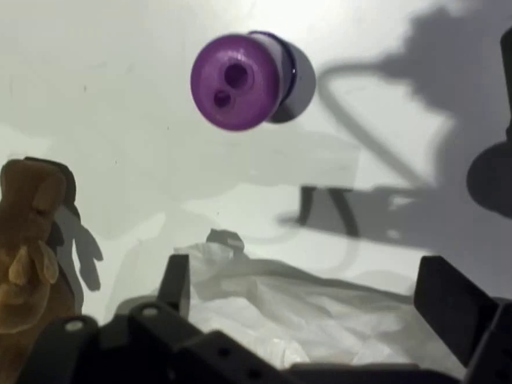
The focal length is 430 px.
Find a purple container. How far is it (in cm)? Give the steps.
Location: (242, 83)
Endpoints: (238, 34), (248, 128)
Size in pixels = √((248 - 238)² + (128 - 34)²) = 95 px
Actual size ≈ 4.3 cm
Distance from the camera = focal length · actual size / size in pixels = 430 · 4.3 / 95 = 19.5 cm
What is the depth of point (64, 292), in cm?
36.0
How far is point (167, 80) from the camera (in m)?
0.274
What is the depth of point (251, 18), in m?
0.243
